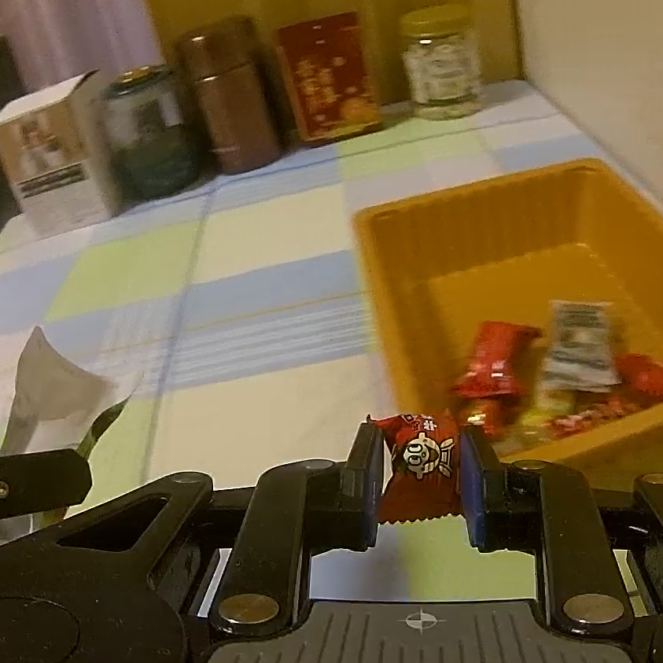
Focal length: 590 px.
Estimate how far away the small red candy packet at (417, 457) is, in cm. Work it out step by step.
True size ≈ 2.5 cm
Endpoints: (415, 414), (421, 519)
Size in the image = √((421 − 415)² + (519 − 414)²) = 105 px
Distance = focal length × true size ÷ size in the image = 590 × 2.5 ÷ 105 = 14.0 cm
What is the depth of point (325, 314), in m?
0.476
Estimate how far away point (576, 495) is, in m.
0.083
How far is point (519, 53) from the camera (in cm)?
81.3
